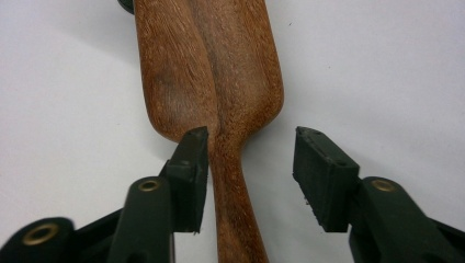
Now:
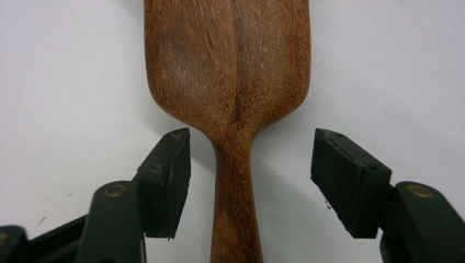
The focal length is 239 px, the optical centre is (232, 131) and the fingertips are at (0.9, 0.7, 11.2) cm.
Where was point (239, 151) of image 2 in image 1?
[228, 159]
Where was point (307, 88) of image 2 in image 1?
[282, 96]
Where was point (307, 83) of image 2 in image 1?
[281, 93]
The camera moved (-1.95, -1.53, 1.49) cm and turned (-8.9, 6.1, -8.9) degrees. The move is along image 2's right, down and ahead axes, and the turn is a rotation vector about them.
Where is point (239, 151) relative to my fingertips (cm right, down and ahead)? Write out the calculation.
In image 1: (228, 159)
Lens distortion: small
With the camera's turn undone = (228, 159) rotated by (8.9, -6.1, 8.9) degrees = (201, 119)
Shift in x = 201 - 239 = -38 px
Pixels from centre = 201 - 232 = -31 px
Depth = (focal length × move right - pixels from centre × move ahead) / shift = (239 × (-1.95) - (-31) × 1.49) / (-38) = (-466.05 - (-46.19)) / (-38) = -419.86 / (-38) = 11.0 cm
Right of the camera = (x - centre x) × depth / focal length = (239 - 232) × 11.0 / 239 = 0.3 cm
Down from the camera = (y - centre y) × depth / focal length = (151 - 131) × 11.0 / 239 = 0.9 cm
From the fingertips = (right, down, depth) - fingertips = (0.3, 0.9, 11.0) - (0.9, 0.7, 11.2) = (-0.6, 0.2, -0.2) cm
Between the fingers? yes
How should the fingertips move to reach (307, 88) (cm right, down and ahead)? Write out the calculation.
In image 1: (282, 96)
Lens distortion: small
With the camera's turn undone = (282, 96) rotated by (8.9, -6.1, 8.9) degrees = (265, 64)
Shift in x = 265 - 307 = -42 px
Pixels from centre = 265 - 232 = 33 px
Depth = (focal length × move right - pixels from centre × move ahead) / shift = (239 × (-1.95) - 33 × 1.49) / (-42) = (-466.05 - 49.17) / (-42) = -515.22 / (-42) = 12.3 cm
Right of the camera = (x - centre x) × depth / focal length = (307 - 232) × 12.3 / 239 = 3.9 cm
Down from the camera = (y - centre y) × depth / focal length = (88 - 131) × 12.3 / 239 = -2.2 cm
From the fingertips = (right, down, depth) - fingertips = (3.9, -2.2, 12.3) - (0.9, 0.7, 11.2) = (3.0, -2.9, 1.1) cm
Between the fingers? no
